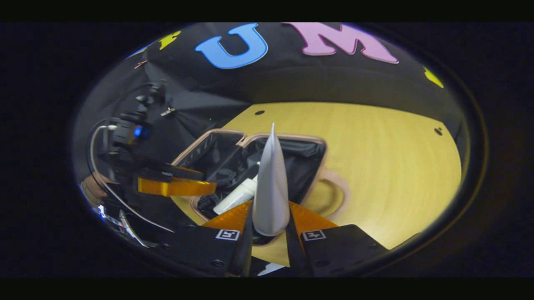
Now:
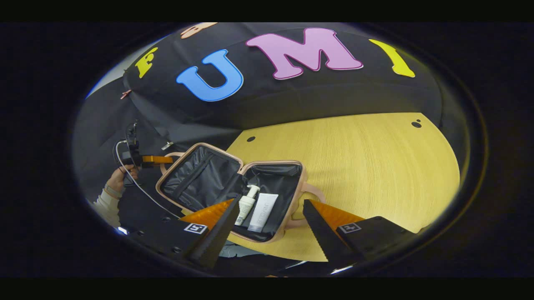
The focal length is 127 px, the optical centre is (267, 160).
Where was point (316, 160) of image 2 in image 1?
[333, 145]
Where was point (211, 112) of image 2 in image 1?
[223, 80]
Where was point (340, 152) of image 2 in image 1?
[362, 142]
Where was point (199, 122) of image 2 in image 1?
[207, 89]
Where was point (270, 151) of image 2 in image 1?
[281, 127]
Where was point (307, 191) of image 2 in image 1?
[327, 179]
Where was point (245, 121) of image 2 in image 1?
[258, 94]
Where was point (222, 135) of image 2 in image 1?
[229, 106]
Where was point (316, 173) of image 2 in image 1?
[333, 159]
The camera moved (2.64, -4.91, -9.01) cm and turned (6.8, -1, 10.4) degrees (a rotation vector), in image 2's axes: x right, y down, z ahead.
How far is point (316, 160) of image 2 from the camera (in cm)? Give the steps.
In image 1: (333, 145)
Lens distortion: too large to triangulate
Estimated depth ≈ 42.2 cm
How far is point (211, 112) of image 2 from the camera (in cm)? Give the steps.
In image 1: (223, 80)
Lens distortion: too large to triangulate
Estimated depth ≈ 60.7 cm
